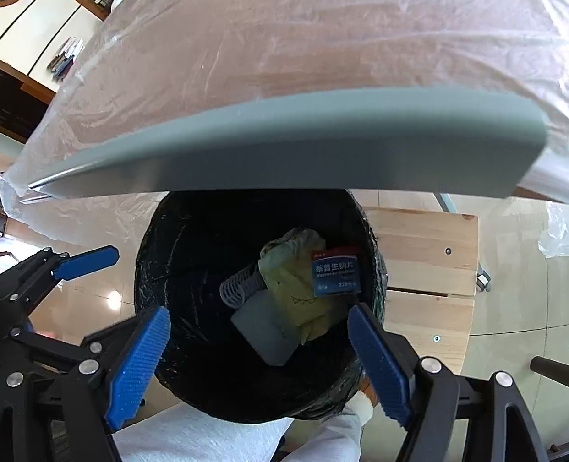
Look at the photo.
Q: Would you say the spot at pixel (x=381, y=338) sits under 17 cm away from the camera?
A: yes
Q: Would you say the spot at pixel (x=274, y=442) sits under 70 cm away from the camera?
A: yes
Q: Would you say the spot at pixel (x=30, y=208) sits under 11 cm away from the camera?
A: no
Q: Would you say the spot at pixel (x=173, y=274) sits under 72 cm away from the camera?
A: yes
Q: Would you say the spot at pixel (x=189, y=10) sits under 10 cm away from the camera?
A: no
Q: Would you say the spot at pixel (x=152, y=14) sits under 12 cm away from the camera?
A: no
